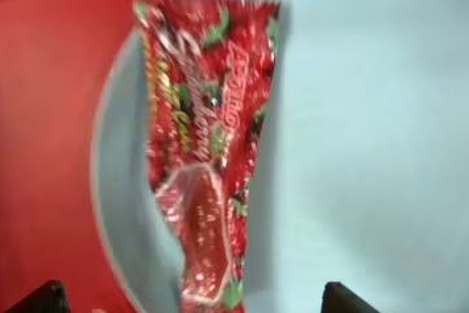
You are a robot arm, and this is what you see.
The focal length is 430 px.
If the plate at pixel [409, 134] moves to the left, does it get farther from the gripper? no
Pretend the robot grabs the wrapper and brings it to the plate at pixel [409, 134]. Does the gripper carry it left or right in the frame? right
